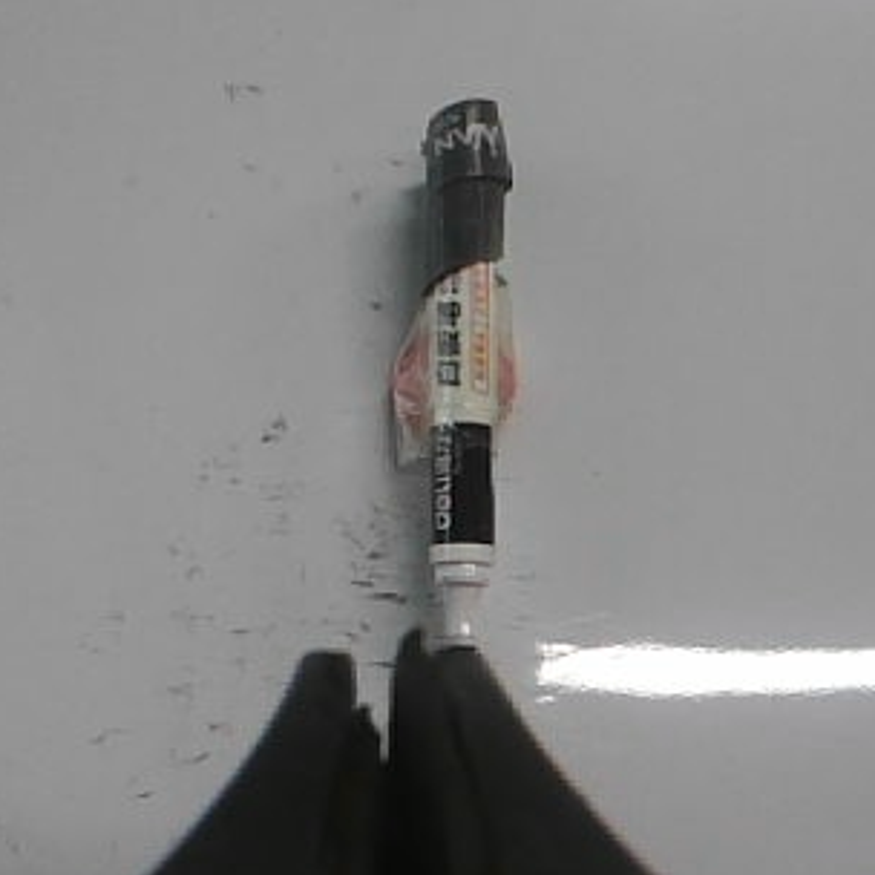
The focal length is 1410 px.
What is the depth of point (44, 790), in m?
0.33
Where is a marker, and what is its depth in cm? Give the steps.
Pixel: (464, 320)
Edge pixels: (427, 372), (510, 372)
Span in pixels = 510 − 427 = 83 px
Actual span ≈ 2.0 cm
Depth = focal length × actual span ÷ span in pixels = 1410 × 2.0 ÷ 83 = 34.0 cm
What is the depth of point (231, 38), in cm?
37.2
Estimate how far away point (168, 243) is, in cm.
36.1
